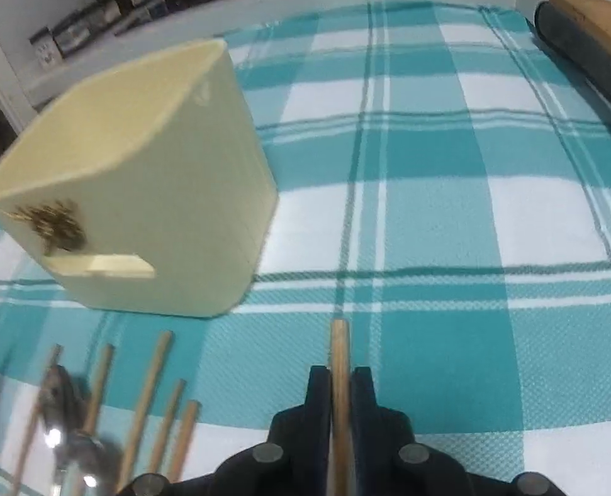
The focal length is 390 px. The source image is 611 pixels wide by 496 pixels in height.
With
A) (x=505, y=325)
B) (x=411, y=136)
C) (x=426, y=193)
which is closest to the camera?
(x=505, y=325)

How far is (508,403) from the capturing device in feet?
0.515

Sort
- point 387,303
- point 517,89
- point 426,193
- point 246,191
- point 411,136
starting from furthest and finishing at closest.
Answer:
point 517,89, point 411,136, point 426,193, point 246,191, point 387,303

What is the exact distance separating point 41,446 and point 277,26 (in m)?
0.621

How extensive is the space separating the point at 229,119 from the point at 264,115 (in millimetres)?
174

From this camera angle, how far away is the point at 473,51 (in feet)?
1.270

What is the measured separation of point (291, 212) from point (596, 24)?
14.10 inches

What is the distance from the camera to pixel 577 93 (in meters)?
0.309

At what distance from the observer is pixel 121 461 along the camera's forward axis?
0.595 ft

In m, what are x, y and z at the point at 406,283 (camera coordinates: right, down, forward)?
(0.057, 0.020, 0.214)

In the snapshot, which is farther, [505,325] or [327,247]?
[327,247]

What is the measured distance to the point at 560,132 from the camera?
27.1 centimetres

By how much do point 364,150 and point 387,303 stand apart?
14.0 cm

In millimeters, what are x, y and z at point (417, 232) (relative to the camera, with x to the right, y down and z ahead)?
(70, -10, 235)

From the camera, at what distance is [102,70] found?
646 mm

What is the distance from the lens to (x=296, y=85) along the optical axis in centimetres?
39.7

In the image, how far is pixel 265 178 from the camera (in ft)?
0.858

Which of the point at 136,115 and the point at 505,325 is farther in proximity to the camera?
the point at 136,115

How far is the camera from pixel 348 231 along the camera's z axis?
0.816ft

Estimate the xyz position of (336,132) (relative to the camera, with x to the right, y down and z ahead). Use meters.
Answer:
(0.025, -0.099, 0.321)

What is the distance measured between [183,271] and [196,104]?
8.5cm

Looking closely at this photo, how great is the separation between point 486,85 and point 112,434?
0.427 metres

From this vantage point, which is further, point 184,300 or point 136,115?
point 136,115
